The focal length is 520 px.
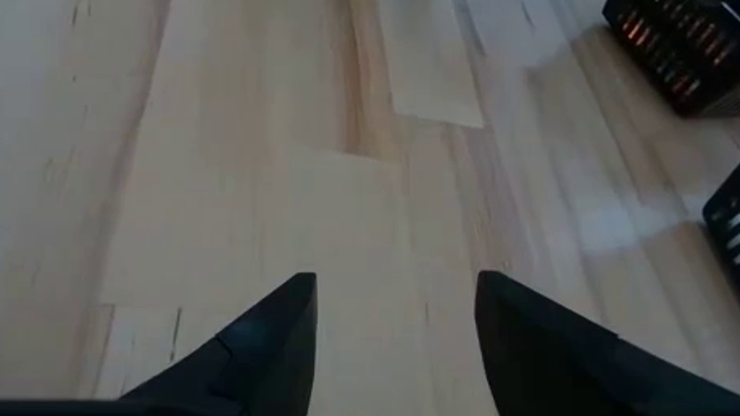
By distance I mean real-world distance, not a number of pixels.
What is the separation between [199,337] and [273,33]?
13.4cm

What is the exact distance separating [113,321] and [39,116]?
7.3 cm

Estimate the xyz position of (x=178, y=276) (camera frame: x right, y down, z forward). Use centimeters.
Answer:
(-5.4, 1.9, 14.3)

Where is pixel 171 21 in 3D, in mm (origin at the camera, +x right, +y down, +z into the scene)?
(-78, -73, 199)

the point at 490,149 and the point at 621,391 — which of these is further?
the point at 490,149

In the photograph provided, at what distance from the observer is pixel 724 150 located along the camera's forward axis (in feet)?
0.92

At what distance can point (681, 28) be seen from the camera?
10.52 inches

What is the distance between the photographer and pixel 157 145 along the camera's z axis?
6.49 inches

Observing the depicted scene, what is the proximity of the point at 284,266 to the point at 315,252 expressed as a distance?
1.1 cm

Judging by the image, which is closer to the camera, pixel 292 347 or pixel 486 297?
pixel 292 347

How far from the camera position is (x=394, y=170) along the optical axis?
0.635ft

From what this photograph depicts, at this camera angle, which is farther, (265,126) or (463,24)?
(463,24)

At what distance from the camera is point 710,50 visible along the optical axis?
25.4 centimetres

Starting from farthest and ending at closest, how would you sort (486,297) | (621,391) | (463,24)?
1. (463,24)
2. (486,297)
3. (621,391)

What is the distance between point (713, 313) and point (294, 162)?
0.562 ft

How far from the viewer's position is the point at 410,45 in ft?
0.79

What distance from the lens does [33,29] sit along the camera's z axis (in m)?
0.17

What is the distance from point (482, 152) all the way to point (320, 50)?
0.08m

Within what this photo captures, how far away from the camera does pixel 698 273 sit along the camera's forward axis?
217 millimetres

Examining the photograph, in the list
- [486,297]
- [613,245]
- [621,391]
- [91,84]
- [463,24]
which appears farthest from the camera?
[463,24]

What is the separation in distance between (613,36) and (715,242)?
14.6 centimetres

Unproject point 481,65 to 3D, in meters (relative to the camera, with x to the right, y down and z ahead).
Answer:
(0.053, -0.069, 0.252)

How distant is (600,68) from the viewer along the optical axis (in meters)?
0.29
